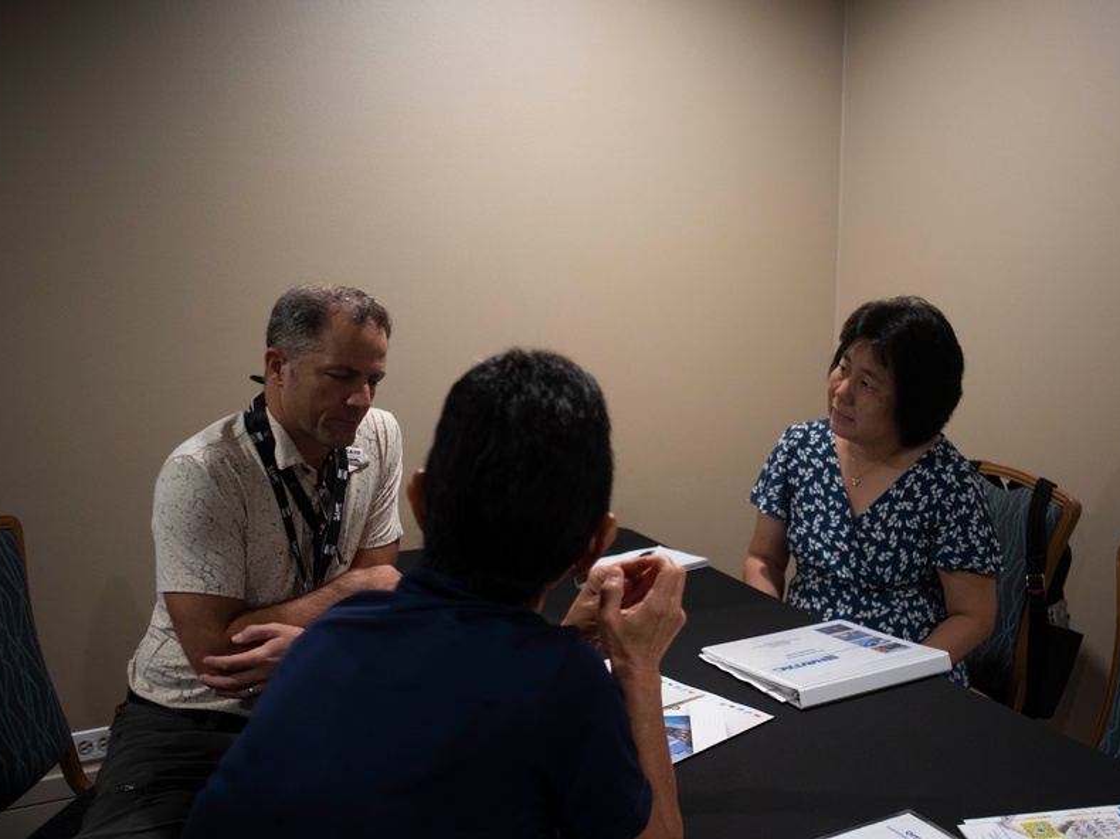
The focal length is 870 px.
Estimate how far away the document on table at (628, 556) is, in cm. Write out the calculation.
Edge pixels: (599, 558), (708, 562)
True span ≈ 29.8 cm
Apparent span = sqrt((708 - 599)^2 + (562 - 558)^2) = 109 px
Distance = focal length * true span / apparent span = 870 * 29.8 / 109 = 237.9 cm
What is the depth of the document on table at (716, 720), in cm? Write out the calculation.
Edge pixels: (664, 718), (773, 718)
True span ≈ 17.8 cm
Apparent span = 773 - 664 = 109 px
Distance = focal length * true span / apparent span = 870 * 17.8 / 109 = 142.1 cm
